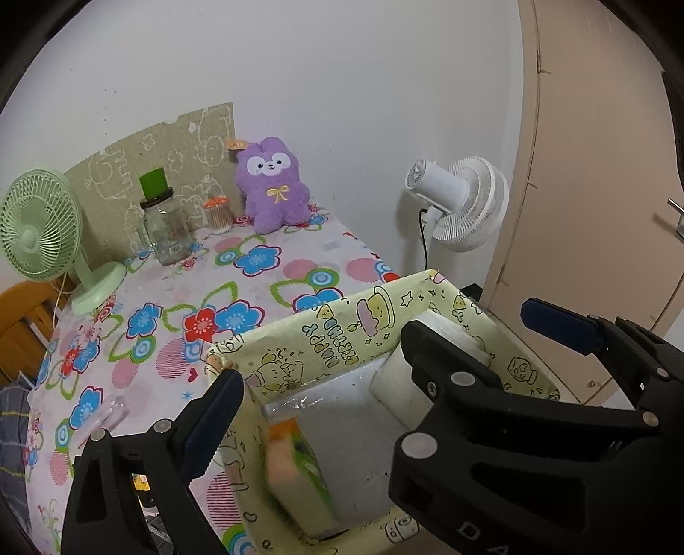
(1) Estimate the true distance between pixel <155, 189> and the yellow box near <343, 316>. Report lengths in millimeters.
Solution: 426
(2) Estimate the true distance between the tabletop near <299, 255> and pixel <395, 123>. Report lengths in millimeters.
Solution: 499
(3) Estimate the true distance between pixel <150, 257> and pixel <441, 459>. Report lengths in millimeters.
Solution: 636
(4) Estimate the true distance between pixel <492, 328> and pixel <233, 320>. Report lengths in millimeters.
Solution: 292
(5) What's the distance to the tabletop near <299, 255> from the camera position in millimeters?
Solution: 424
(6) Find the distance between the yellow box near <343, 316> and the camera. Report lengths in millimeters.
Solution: 196
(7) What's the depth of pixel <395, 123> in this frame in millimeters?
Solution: 602
